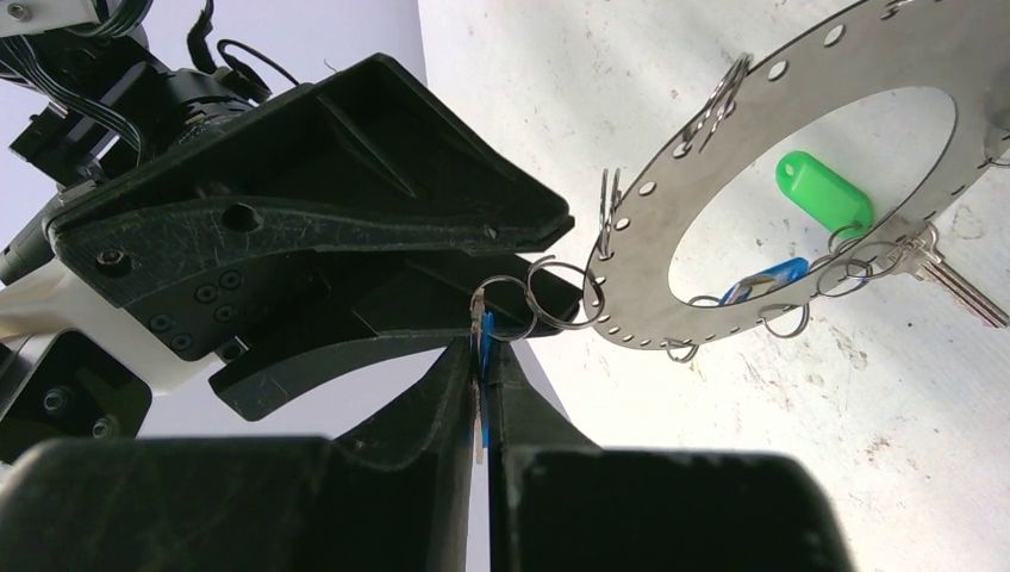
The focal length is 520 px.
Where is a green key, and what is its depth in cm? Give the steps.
Location: (815, 187)
Edge pixels: (780, 162), (869, 228)
Size in pixels = √((869 - 780)² + (228 - 162)²) = 111 px
Physical size ≈ 4.7 cm
Depth = focal length · physical size / size in pixels = 520 · 4.7 / 111 = 22.0 cm
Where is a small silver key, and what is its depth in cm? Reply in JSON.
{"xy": [923, 265], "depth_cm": 19.1}
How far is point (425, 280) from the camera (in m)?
0.173
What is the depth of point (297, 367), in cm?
17.1
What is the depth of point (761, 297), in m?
0.183
